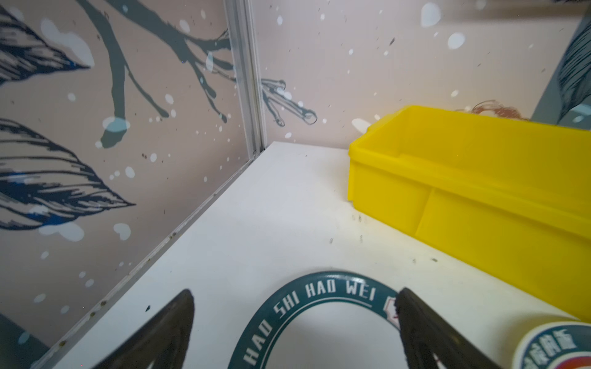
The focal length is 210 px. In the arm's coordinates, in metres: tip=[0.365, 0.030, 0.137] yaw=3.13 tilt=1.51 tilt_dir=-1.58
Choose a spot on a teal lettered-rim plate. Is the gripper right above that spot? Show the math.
Teal lettered-rim plate: pixel (319, 287)
Where the gripper would land: below the image
Gap right in the image ≈ 0.025 m
Gap up in the image ≈ 0.074 m
Image right, in the arm's axes = (cos(yaw), sin(yaw)) = (cos(3.13), sin(3.13)) = (-1.000, 0.012)
Image up, in the arm's axes = (-sin(yaw), cos(yaw)) = (-0.012, -1.000)
Move = gap right × image right + gap up × image up = 0.025 × (-1.000, 0.012) + 0.074 × (-0.012, -1.000) = (-0.026, -0.074) m
Target = tip + move = (0.365, 0.030) + (-0.026, -0.074) = (0.339, -0.044) m
Distance to move = √((-0.026)² + (-0.074)²) = 0.078 m
Lined up (within 0.02 m)? 0.078 ≥ 0.02, so no
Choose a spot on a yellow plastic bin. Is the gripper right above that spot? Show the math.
Yellow plastic bin: pixel (479, 197)
Where the gripper would land: below the image
Gap right in the image ≈ 0.185 m
Gap up in the image ≈ 0.111 m
Image right, in the arm's axes = (cos(yaw), sin(yaw)) = (cos(3.13), sin(3.13)) = (-1.000, 0.012)
Image up, in the arm's axes = (-sin(yaw), cos(yaw)) = (-0.012, -1.000)
Move = gap right × image right + gap up × image up = 0.185 × (-1.000, 0.012) + 0.111 × (-0.012, -1.000) = (-0.186, -0.109) m
Target = tip + move = (0.365, 0.030) + (-0.186, -0.109) = (0.179, -0.079) m
Distance to move = √((-0.186)² + (-0.109)²) = 0.216 m
Lined up (within 0.02 m)? 0.216 ≥ 0.02, so no
